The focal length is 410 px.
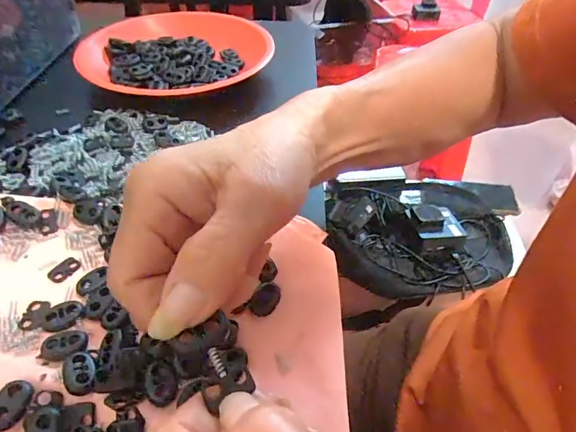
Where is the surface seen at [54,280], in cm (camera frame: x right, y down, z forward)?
(-13.9, 3.9, 24.1)

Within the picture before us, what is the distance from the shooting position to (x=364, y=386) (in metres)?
0.375

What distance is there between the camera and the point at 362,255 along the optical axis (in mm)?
633

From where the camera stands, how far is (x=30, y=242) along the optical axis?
0.851 ft

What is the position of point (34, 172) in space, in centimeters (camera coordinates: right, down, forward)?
(-19.2, -3.2, 30.8)

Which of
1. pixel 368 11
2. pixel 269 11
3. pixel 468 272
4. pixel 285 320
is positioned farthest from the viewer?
pixel 368 11

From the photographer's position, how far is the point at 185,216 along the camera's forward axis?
0.508ft

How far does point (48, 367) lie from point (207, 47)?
36.6 centimetres

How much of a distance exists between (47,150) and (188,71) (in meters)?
0.153

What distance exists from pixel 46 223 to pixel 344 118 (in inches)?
8.03

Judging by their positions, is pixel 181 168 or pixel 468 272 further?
pixel 468 272

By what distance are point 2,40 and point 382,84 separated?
1.142 ft

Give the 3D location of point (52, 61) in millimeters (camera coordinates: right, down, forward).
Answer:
(-240, -157, 419)

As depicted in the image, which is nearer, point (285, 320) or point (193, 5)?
point (285, 320)

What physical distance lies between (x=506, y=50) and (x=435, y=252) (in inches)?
15.31

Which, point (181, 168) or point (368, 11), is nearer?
point (181, 168)

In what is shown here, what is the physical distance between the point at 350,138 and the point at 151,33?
330mm

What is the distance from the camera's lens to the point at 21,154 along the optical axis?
31.8 cm

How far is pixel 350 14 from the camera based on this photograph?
4.374 feet

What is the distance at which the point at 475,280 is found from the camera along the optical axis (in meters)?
0.588

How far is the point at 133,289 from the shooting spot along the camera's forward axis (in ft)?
0.486

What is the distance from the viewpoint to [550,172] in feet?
4.703

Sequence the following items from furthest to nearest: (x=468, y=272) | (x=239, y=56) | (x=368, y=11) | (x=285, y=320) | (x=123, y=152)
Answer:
(x=368, y=11) > (x=468, y=272) > (x=239, y=56) > (x=123, y=152) > (x=285, y=320)
